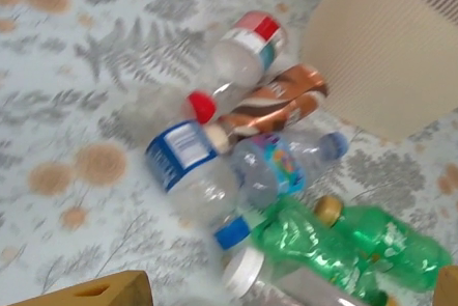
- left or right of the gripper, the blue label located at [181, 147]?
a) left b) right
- a)
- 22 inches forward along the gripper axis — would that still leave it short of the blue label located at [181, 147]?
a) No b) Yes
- a)
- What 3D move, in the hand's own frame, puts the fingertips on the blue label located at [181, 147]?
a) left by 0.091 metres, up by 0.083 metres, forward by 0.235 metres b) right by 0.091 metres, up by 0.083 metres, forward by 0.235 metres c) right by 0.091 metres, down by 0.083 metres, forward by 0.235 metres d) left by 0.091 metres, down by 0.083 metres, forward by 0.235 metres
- d)
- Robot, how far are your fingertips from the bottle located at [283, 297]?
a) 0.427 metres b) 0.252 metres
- b)
